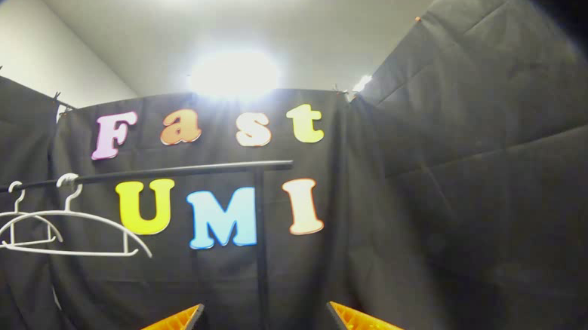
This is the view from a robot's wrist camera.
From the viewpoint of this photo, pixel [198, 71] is 269 cm away.
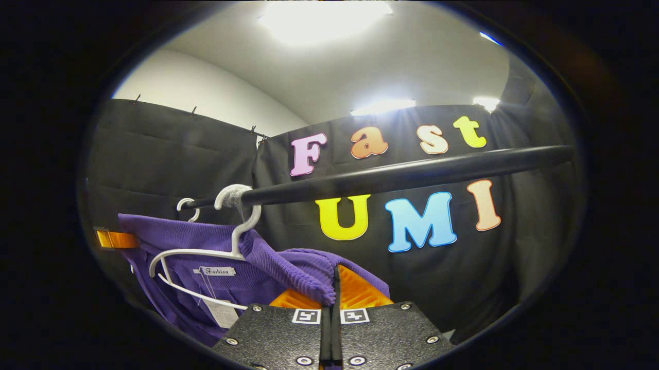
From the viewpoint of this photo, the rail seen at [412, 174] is 11 cm away.
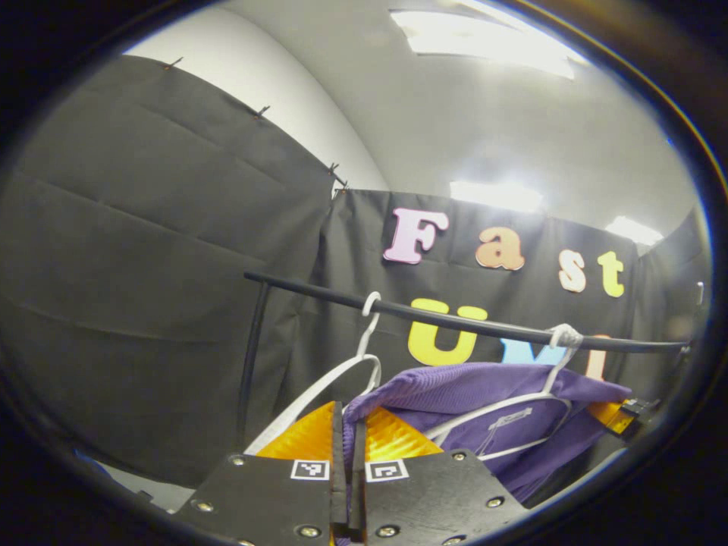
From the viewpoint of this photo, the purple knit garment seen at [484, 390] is 15 cm away.
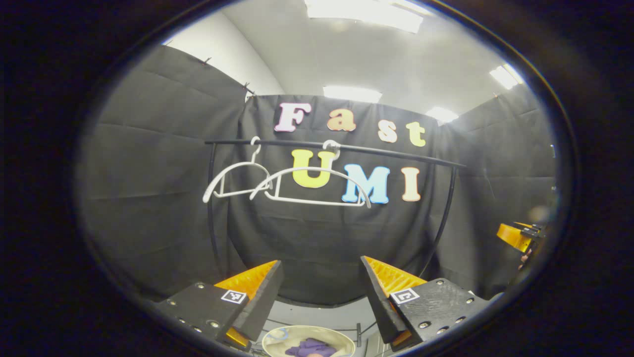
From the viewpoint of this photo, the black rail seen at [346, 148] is 44 cm away.
